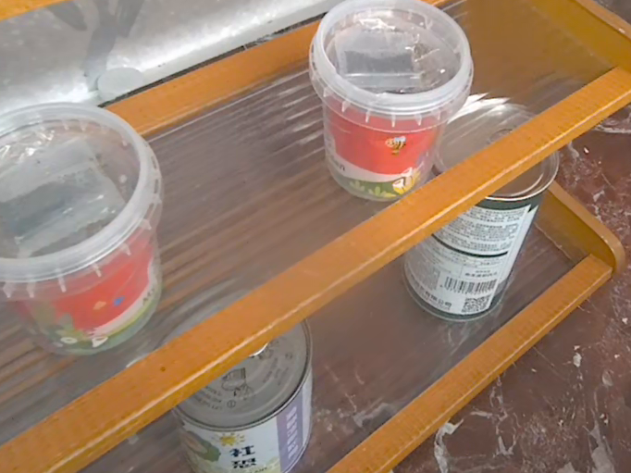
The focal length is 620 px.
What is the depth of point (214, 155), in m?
0.302
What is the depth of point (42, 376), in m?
0.229
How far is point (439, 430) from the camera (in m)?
0.391
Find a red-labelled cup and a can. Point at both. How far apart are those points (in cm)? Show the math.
Red-labelled cup: at (387, 48), depth ≈ 27.2 cm
Can: at (461, 264), depth ≈ 37.2 cm
Gap in the image plane ≈ 10.8 cm
Depth gap = 37.2 − 27.2 = 10.0 cm
Distance = √(gap in the image plane² + depth gap²) = √(10.8² + 10.0²) = 14.7 cm
